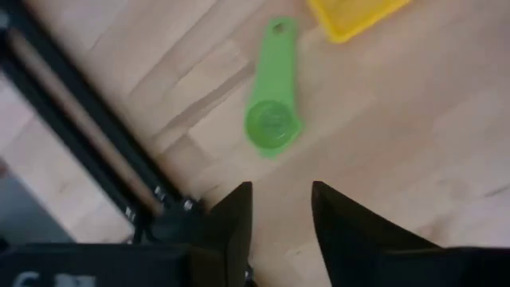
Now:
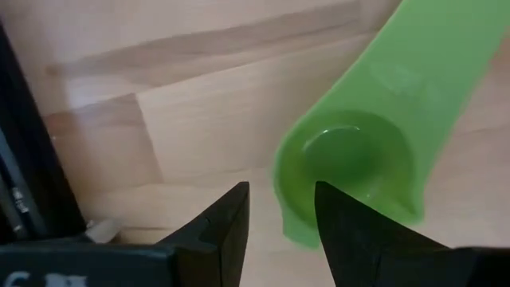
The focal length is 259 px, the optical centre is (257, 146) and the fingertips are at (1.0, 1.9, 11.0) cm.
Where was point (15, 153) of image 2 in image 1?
[150, 176]
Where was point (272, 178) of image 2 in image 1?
[249, 140]
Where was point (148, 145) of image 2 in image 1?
[199, 150]
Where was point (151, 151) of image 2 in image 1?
[201, 153]
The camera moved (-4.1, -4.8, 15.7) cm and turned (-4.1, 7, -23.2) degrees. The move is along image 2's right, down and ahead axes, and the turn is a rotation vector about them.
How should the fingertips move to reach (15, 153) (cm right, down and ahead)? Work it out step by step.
Same point in image 1: (150, 176)
Lens distortion: small
Corrected for the turn = (150, 176) rotated by (4.1, -7, 23.2) degrees = (112, 105)
Parallax in x = 112 - 15 = 97 px
Pixels from centre = 112 - 257 = -145 px
Depth = (focal length * move right - pixels from centre * move ahead) / parallax = (259 * (-4.1) - (-145) * 15.7) / 97 = (-1061.9 - (-2276.5)) / 97 = 1214.6 / 97 = 12.5 cm
Right of the camera = (x - centre x) * depth / focal length = (15 - 257) * 12.5 / 259 = -11.7 cm
Down from the camera = (y - centre y) * depth / focal length = (153 - 146) * 12.5 / 259 = 0.3 cm
Offset = (right, down, depth) - fingertips = (-11.7, 0.3, 12.5) - (1.0, 1.9, 11.0) = (-12.7, -1.6, 1.5) cm
Would closing now pinch that exact spot? no
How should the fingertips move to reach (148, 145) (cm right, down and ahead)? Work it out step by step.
Same point in image 1: (199, 150)
Lens distortion: small
Corrected for the turn = (199, 150) rotated by (4.1, -7, 23.2) degrees = (172, 101)
Parallax in y = 101 - 145 = -44 px
Pixels from centre = 101 - 146 = -45 px
Depth = (focal length * move down - pixels from centre * move ahead) / parallax = (259 * (-4.8) - (-45) * 15.7) / (-44) = (-1243.2 - (-706.5)) / (-44) = -536.7 / (-44) = 12.2 cm
Right of the camera = (x - centre x) * depth / focal length = (148 - 257) * 12.2 / 259 = -5.1 cm
Down from the camera = (y - centre y) * depth / focal length = (145 - 146) * 12.2 / 259 = 0.0 cm
Offset = (right, down, depth) - fingertips = (-5.1, 0.0, 12.2) - (1.0, 1.9, 11.0) = (-6.1, -1.9, 1.2) cm
Would closing now pinch that exact spot? no
